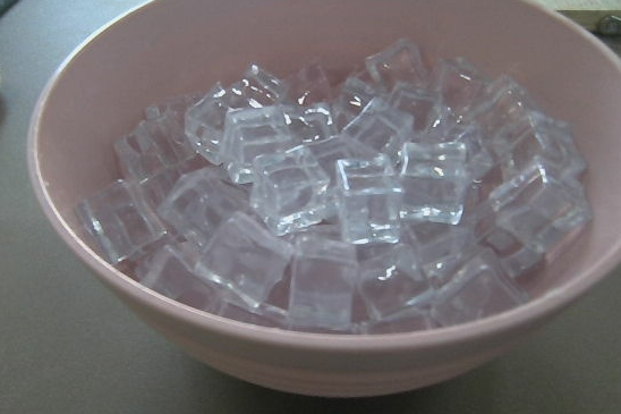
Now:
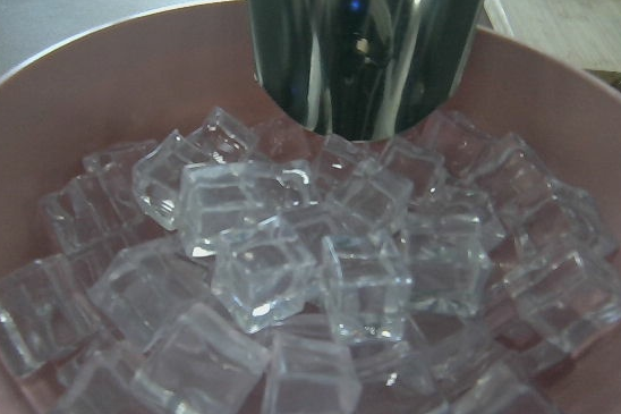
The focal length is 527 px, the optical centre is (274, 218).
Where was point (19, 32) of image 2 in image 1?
[71, 19]
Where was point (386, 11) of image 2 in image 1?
moved
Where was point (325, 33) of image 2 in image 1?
moved
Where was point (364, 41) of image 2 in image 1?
moved
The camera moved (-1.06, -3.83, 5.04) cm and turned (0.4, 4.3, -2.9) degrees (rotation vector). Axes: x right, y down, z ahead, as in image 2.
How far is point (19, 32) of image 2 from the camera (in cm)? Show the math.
In image 1: (71, 19)
Lens distortion: small
Without the rotation = (71, 19) rotated by (-0.4, -4.3, 2.9) degrees = (36, 6)
Shift in y = 6 - 32 = -26 px
Pixels from centre = 6 - 218 = -212 px
Depth = (focal length * move down - pixels from centre * move ahead) / shift = (527 * (-3.83) - (-212) * 5.04) / (-26) = (-2018.41 - (-1068.48)) / (-26) = -949.93 / (-26) = 36.5 cm
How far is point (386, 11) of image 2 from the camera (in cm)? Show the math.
In image 1: it moved, so can't triangulate
Depth by eye ~ 16.0 cm
